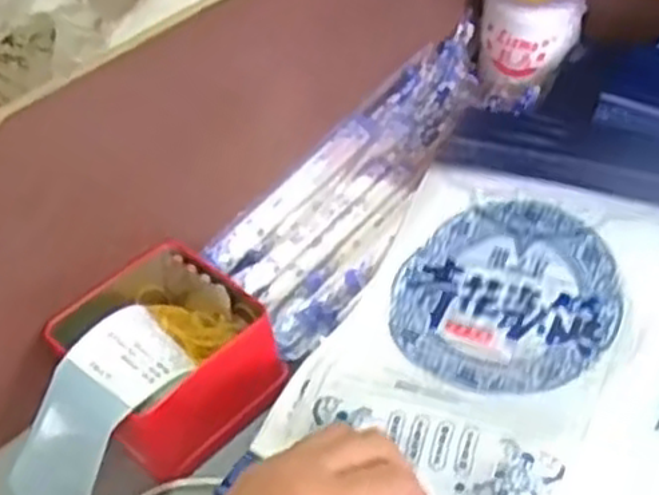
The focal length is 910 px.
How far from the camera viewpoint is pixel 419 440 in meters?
0.438

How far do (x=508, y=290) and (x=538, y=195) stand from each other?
0.066 metres

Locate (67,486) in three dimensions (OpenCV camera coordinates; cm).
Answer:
(-13.2, 12.1, 46.1)

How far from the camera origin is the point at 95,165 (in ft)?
1.600

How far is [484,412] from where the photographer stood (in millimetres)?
440

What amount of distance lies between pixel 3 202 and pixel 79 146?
48mm

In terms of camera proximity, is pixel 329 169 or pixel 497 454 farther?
pixel 329 169

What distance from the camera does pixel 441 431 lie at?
433mm

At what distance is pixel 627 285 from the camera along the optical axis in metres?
0.485

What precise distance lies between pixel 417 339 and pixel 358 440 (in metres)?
0.101

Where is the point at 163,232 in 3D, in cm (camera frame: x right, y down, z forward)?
(-9.7, -0.9, 54.0)

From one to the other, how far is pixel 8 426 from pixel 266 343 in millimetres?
159

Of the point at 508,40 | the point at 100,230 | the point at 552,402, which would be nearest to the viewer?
the point at 552,402

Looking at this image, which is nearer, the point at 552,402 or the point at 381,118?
the point at 552,402

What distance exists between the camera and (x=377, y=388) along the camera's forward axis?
1.522 ft

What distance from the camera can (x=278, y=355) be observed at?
0.528 m

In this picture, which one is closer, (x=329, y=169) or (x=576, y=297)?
(x=576, y=297)

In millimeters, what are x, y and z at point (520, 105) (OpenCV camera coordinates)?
(130, -97, 615)

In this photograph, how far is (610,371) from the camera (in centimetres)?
45.7

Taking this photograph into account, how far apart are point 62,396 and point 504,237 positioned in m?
0.259

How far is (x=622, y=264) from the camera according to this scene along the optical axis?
1.615 feet

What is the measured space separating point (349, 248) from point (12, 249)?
19.5cm

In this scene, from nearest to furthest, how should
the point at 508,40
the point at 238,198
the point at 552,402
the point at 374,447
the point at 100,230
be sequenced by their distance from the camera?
the point at 374,447 < the point at 552,402 < the point at 100,230 < the point at 238,198 < the point at 508,40
